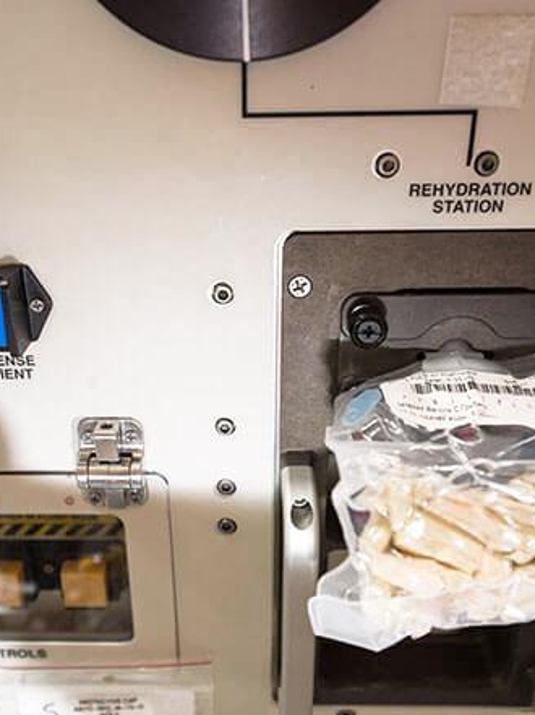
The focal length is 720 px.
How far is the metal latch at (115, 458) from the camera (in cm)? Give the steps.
Opposite edges: (111, 417), (111, 509)
Physical size ≈ 3.4 cm
Size in pixels = 509 − 417 = 92 px
Depth = focal length × physical size / size in pixels = 720 × 3.4 / 92 = 26.6 cm
